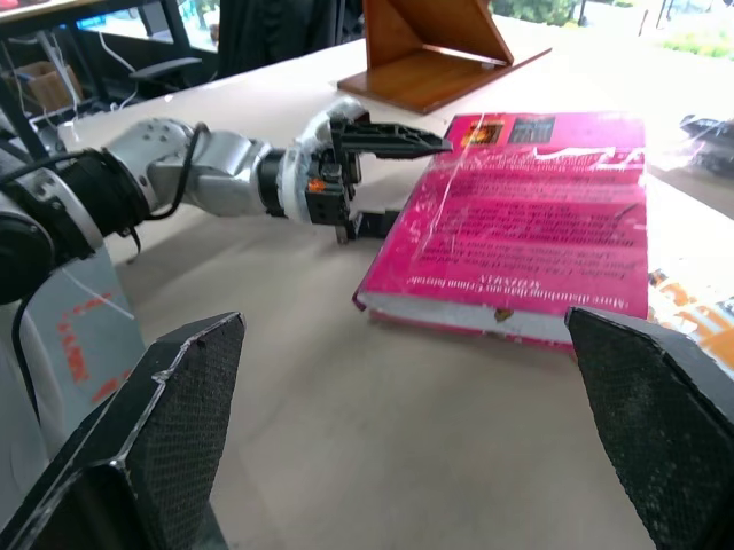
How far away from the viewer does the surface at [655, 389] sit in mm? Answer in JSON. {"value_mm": 71}
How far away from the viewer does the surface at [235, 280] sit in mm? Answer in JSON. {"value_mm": 348}
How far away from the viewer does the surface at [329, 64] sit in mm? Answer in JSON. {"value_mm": 724}
